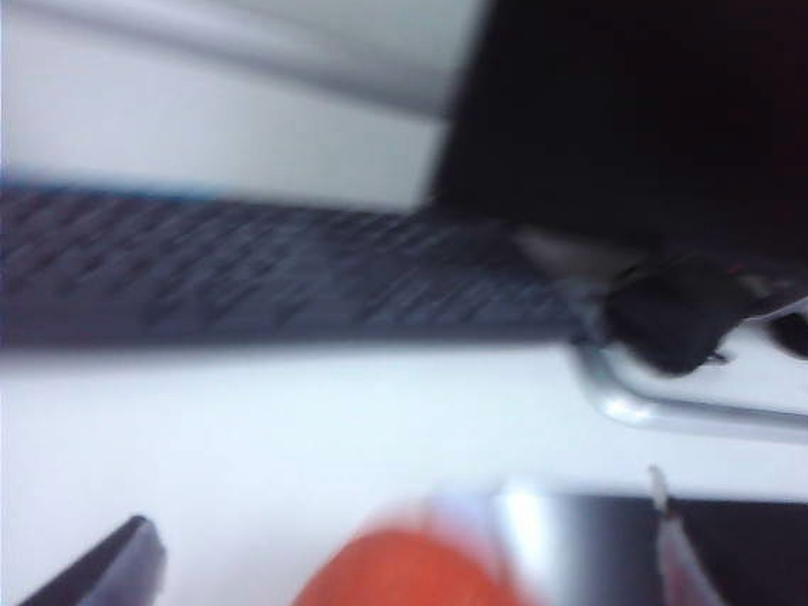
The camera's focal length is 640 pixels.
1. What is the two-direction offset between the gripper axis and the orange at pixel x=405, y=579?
left 0.6 cm and down 6.7 cm
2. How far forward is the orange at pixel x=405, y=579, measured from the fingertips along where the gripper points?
approx. 3.9 cm
